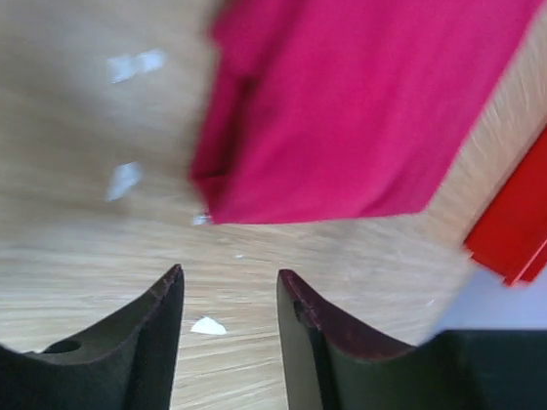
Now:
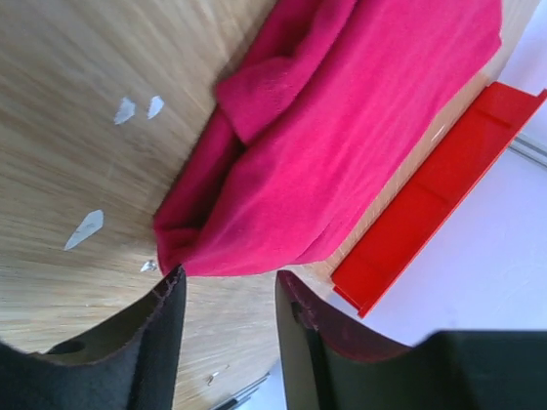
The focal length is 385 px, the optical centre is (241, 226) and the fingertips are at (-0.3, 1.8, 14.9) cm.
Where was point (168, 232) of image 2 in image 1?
[203, 181]
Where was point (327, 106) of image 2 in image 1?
[330, 23]
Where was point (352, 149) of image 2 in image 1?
[398, 73]
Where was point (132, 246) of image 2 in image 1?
[176, 199]
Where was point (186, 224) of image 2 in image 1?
[216, 171]
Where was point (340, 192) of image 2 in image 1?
[397, 124]
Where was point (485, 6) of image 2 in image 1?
out of view
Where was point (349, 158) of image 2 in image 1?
[396, 83]
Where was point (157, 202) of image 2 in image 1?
[188, 154]
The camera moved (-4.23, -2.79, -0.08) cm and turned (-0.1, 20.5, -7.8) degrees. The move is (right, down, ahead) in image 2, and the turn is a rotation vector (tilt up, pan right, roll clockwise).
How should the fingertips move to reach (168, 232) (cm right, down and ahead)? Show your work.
Match in image 1: (203, 181)
Lens distortion: small
Without the rotation = (203, 181) rotated by (0.1, -20.5, 7.8) degrees = (60, 160)
Shift in x = 60 - 168 = -108 px
Pixels from centre = 60 - 241 = -181 px
Depth = (focal length * move right - pixels from centre * move ahead) / shift = (385 * (-4.23) - (-181) * (-0.08)) / (-108) = (-1628.55 - 14.48) / (-108) = -1643.03 / (-108) = 15.2 cm
Right of the camera = (x - centre x) * depth / focal length = (168 - 241) * 15.2 / 385 = -2.9 cm
Down from the camera = (y - centre y) * depth / focal length = (232 - 226) * 15.2 / 385 = 0.2 cm
From the fingertips = (right, down, depth) - fingertips = (-2.9, 0.2, 15.2) - (-0.3, 1.8, 14.9) = (-2.6, -1.6, 0.3) cm
Between the fingers? maybe
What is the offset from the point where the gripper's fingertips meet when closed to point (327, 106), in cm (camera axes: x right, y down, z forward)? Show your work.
Match in image 1: (330, 23)
Lens distortion: small
Without the rotation = (330, 23) rotated by (0.1, -20.5, 7.8) degrees = (217, 32)
Shift in x = 217 - 327 = -110 px
Pixels from centre = 217 - 241 = -24 px
Depth = (focal length * move right - pixels from centre * move ahead) / shift = (385 * (-4.23) - (-24) * (-0.08)) / (-110) = (-1628.55 - 1.92) / (-110) = -1630.47 / (-110) = 14.8 cm
Right of the camera = (x - centre x) * depth / focal length = (327 - 241) * 14.8 / 385 = 3.3 cm
Down from the camera = (y - centre y) * depth / focal length = (106 - 226) * 14.8 / 385 = -4.6 cm
From the fingertips = (right, down, depth) - fingertips = (3.3, -4.6, 14.8) - (-0.3, 1.8, 14.9) = (3.6, -6.4, -0.1) cm
Between the fingers? no
